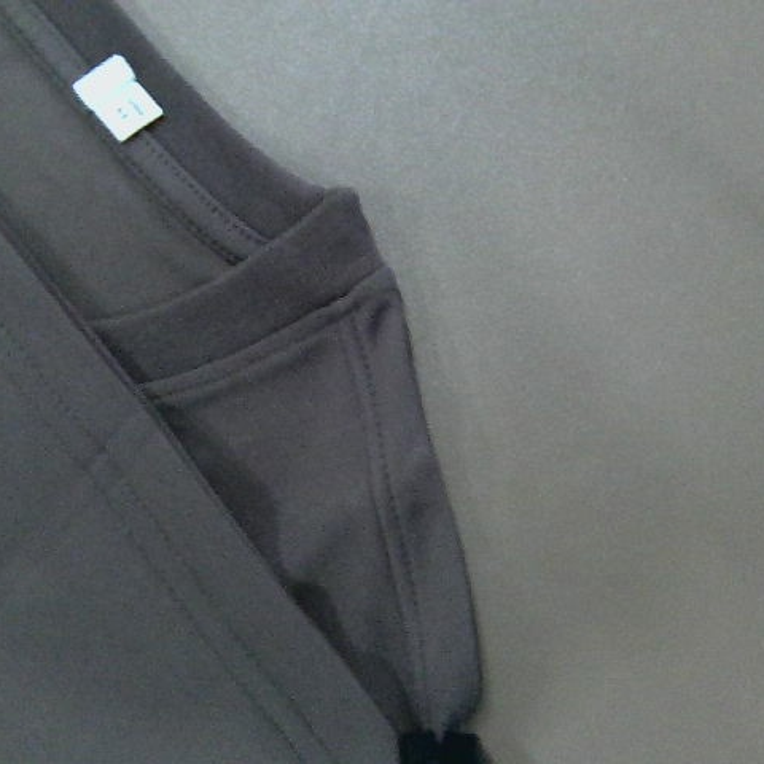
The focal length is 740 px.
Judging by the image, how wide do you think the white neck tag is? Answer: That'd be about 1.3 centimeters.
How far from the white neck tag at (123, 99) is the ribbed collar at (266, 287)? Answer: Estimated: 5.6 centimeters.
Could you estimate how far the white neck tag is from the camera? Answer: Maybe 17.0 centimeters.
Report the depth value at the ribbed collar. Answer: It's roughly 16.3 centimeters from the lens.
